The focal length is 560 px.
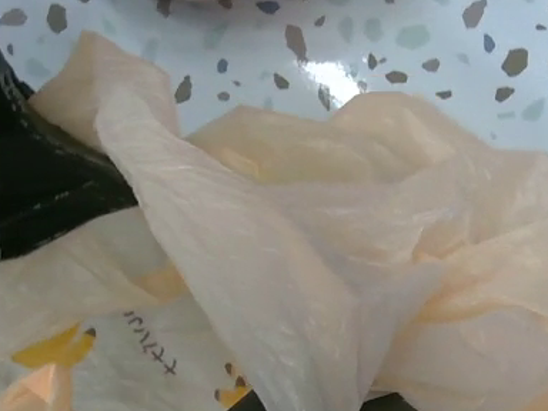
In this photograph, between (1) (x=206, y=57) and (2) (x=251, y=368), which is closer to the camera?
(2) (x=251, y=368)

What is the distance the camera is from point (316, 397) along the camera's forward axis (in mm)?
89

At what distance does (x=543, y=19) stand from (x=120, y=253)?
28.7 centimetres

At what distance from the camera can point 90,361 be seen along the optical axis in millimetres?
320

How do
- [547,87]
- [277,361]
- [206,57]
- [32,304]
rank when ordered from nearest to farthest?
[277,361] → [32,304] → [547,87] → [206,57]

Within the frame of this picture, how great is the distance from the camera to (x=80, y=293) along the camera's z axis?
250mm

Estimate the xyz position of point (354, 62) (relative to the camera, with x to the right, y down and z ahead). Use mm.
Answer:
(53, -92, 371)

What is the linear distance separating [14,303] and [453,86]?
27.4cm

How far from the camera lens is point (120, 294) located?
25.7cm

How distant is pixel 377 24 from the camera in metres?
0.371

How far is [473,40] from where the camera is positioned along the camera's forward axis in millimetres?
355

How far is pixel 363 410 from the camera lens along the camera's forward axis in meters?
0.084

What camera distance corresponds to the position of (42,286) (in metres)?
0.244

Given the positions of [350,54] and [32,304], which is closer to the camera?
[32,304]

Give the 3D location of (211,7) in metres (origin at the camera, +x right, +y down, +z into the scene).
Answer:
(-0.040, -0.132, 0.399)

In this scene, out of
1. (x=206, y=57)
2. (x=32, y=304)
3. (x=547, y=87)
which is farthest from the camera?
(x=206, y=57)

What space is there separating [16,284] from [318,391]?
0.605ft

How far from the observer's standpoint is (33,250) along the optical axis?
0.808 ft

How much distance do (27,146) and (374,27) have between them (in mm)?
236

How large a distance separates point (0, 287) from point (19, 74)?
24.1 cm

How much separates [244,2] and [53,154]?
21.3cm

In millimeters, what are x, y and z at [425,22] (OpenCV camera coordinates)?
(97, -116, 364)
